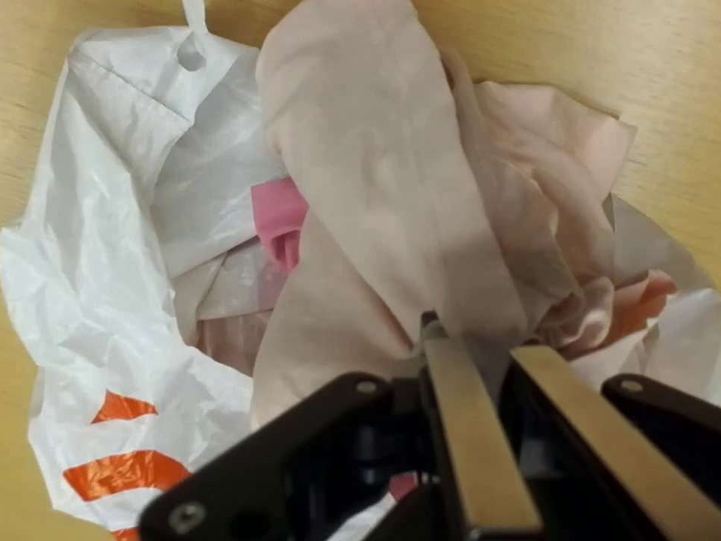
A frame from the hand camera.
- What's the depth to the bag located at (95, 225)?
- Somewhere near 29.2 cm.
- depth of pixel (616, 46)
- Roughly 28.7 cm from the viewpoint.
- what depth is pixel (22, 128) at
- Around 33.2 cm.
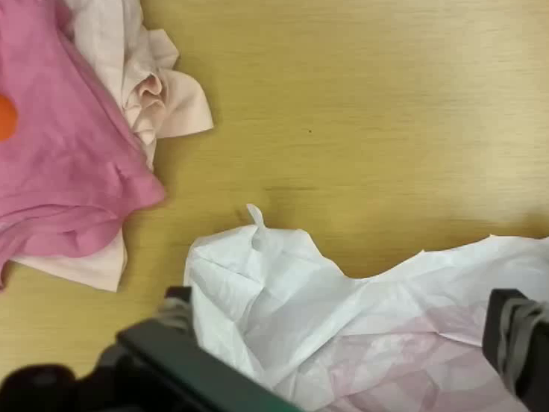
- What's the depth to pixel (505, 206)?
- Somewhere near 44.5 cm.
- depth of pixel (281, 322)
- Roughly 43.6 cm from the viewpoint.
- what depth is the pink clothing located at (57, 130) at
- Around 35.8 cm.
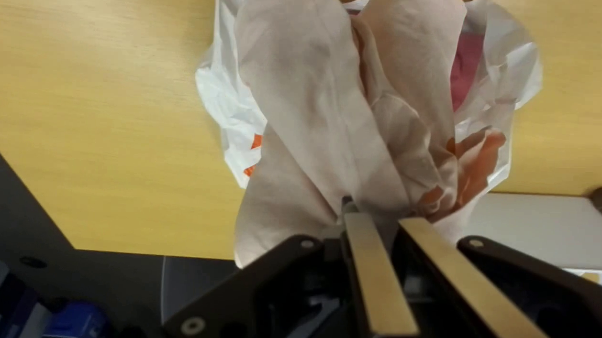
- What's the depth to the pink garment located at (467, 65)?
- Somewhere near 41.8 cm.
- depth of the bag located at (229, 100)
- Roughly 45.4 cm from the viewpoint.
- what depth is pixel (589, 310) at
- Around 9.2 cm.
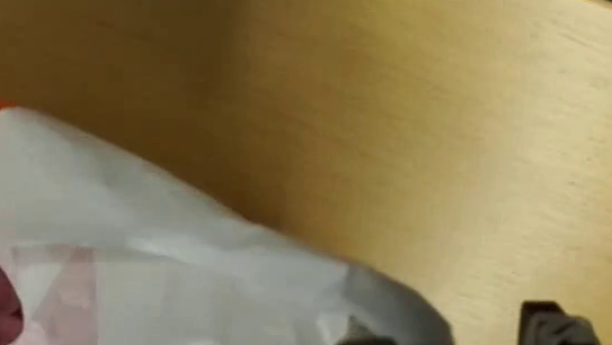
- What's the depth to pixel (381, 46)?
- Somewhere near 35.7 cm.
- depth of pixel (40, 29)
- Roughly 36.6 cm from the viewpoint.
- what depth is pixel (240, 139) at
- Around 37.4 cm.
